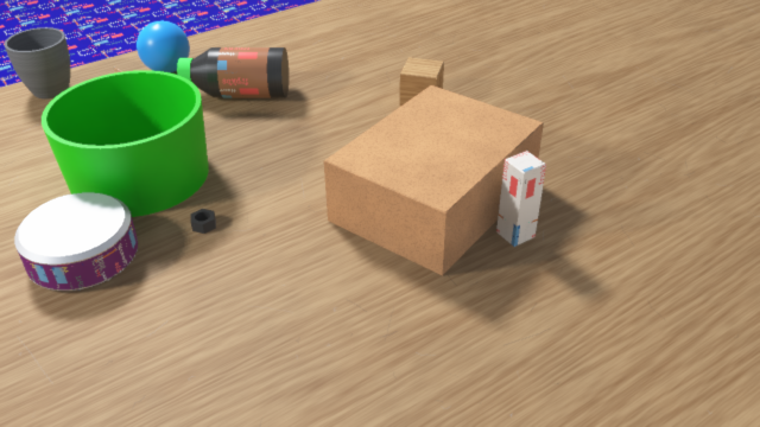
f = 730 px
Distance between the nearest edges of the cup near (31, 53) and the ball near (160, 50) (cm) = 6.9
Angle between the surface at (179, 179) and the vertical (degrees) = 4
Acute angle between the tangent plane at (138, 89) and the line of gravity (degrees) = 3
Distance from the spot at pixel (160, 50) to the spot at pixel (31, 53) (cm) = 12.7
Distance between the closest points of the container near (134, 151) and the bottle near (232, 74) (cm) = 6.8
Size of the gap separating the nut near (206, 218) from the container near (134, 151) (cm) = 3.1
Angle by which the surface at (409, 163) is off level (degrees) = 0
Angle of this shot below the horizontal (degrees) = 38
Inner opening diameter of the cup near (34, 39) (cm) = 5.4
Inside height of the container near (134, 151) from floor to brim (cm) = 7.0
